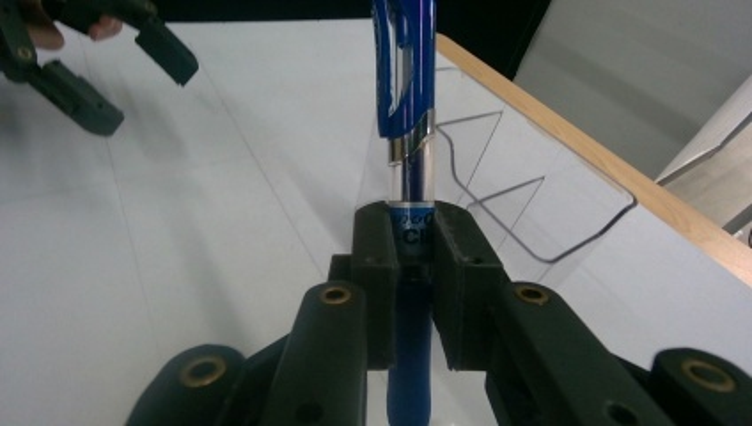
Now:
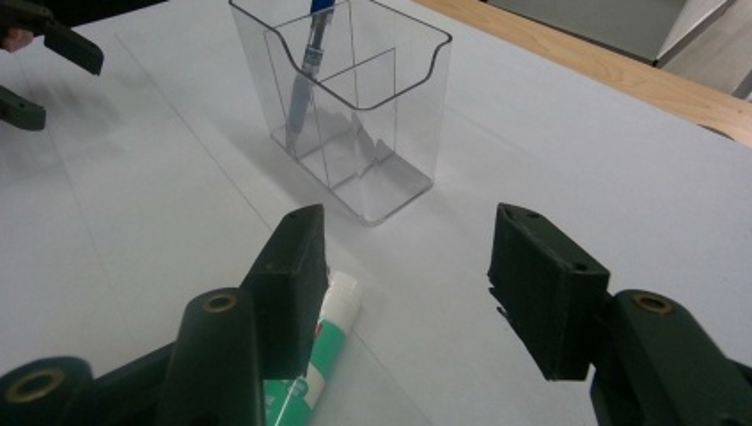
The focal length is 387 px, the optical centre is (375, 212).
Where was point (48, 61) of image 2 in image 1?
[116, 54]
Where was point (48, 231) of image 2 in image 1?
[91, 270]
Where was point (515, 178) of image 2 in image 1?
[611, 328]
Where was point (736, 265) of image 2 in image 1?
out of view
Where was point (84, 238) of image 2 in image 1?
[134, 290]
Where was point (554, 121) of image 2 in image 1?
[642, 268]
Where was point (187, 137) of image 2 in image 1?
[262, 187]
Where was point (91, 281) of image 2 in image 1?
[137, 354]
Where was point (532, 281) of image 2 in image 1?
on the gripper
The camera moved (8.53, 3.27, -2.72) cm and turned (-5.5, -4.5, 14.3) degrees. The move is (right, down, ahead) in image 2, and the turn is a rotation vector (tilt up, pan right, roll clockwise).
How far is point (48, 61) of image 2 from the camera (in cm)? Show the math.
Match in image 1: (116, 54)
Lens distortion: small
Without the rotation = (116, 54) rotated by (5.5, 4.5, -14.3) degrees = (115, 84)
Shift in x = 115 − 48 = 67 px
Pixels from centre = 115 − 375 = -260 px
Depth = (focal length × move right − pixels from centre × move ahead) / shift = (387 × 8.53 − (-260) × (-2.72)) / 67 = (3301.11 − 707.2) / 67 = 2593.91 / 67 = 38.7 cm
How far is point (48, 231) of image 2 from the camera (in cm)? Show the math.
Match in image 1: (91, 270)
Lens distortion: small
Without the rotation = (91, 270) rotated by (5.5, 4.5, -14.3) degrees = (156, 291)
Shift in x = 156 − 48 = 108 px
Pixels from centre = 156 − 375 = -219 px
Depth = (focal length × move right − pixels from centre × move ahead) / shift = (387 × 8.53 − (-219) × (-2.72)) / 108 = (3301.11 − 595.68) / 108 = 2705.43 / 108 = 25.1 cm
